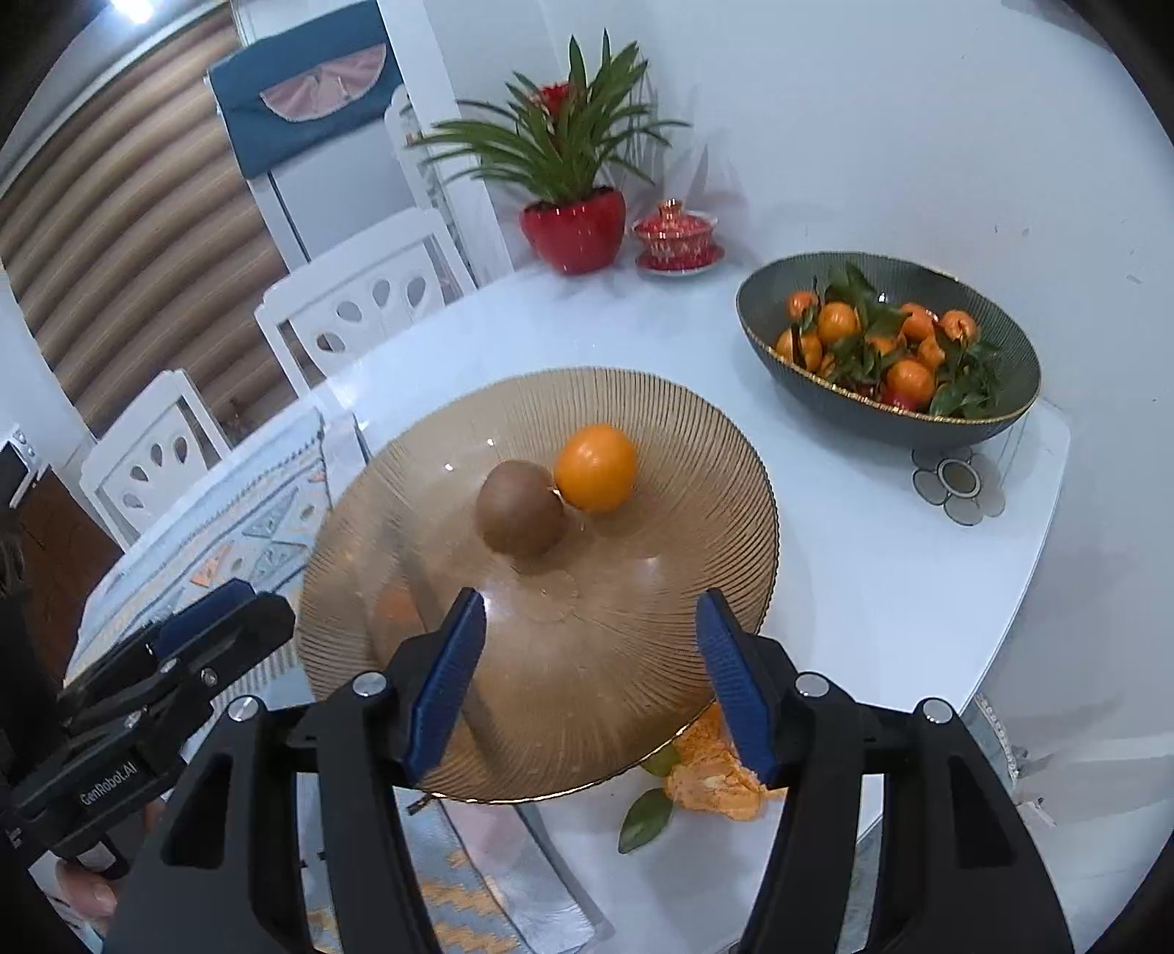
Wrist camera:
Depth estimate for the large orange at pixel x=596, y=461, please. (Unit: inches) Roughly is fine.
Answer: about 10 in
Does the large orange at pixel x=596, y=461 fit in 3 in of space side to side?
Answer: yep
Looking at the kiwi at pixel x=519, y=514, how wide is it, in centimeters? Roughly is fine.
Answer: about 5 cm
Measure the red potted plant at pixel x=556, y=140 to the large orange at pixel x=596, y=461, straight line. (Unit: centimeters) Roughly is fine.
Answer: about 48 cm
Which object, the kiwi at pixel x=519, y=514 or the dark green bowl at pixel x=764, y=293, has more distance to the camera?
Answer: the dark green bowl
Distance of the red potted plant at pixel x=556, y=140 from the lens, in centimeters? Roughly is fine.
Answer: about 46 cm
